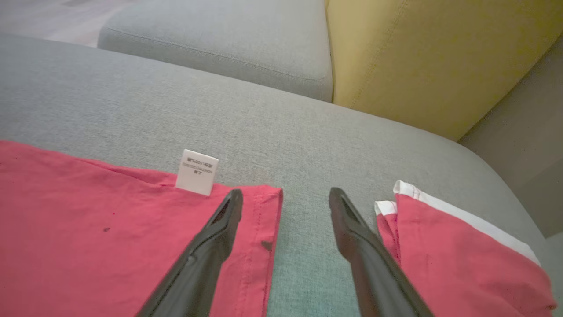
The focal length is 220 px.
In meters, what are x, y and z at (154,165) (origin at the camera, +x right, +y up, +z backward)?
(-0.119, -0.008, -0.204)

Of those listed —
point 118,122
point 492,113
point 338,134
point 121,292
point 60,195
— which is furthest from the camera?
point 492,113

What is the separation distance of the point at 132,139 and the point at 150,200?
0.277 feet

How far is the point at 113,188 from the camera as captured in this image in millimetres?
172

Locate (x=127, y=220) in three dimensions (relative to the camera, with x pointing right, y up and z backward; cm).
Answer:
(-11.0, -4.5, -15.4)

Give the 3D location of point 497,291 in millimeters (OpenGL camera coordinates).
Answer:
(177, -109, -168)

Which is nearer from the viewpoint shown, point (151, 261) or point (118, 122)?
point (151, 261)

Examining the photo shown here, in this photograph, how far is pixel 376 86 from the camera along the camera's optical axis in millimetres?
439

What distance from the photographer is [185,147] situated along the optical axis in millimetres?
228

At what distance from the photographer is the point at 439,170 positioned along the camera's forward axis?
0.985ft

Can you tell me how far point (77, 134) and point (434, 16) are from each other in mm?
515

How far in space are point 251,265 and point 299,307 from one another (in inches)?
1.79

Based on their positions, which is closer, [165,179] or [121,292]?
[121,292]

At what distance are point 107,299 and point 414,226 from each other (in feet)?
0.768

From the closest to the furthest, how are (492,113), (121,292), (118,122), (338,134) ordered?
(121,292) → (118,122) → (338,134) → (492,113)

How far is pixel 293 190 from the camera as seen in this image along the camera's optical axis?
8.84 inches

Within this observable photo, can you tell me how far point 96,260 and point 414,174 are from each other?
340 mm

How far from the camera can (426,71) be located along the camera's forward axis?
1.317 feet

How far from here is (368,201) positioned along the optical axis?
0.237 m

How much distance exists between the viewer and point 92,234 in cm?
14.3

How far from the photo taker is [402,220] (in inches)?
7.78

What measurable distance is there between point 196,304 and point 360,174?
0.794 feet

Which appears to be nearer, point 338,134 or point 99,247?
point 99,247
